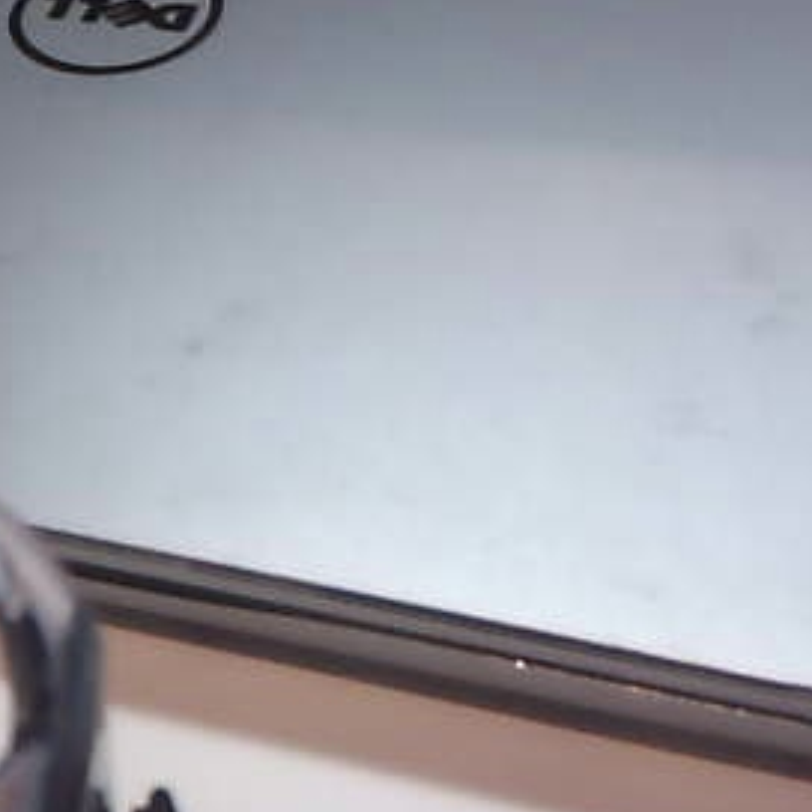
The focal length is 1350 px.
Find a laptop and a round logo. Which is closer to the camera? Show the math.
Laptop: pixel (491, 225), depth ≈ 20.3 cm
Round logo: pixel (114, 10), depth ≈ 25.2 cm
Compare the depths: 20.3 < 25.2
Answer: laptop
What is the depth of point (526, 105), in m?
0.222
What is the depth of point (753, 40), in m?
0.230
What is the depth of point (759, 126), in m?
0.214
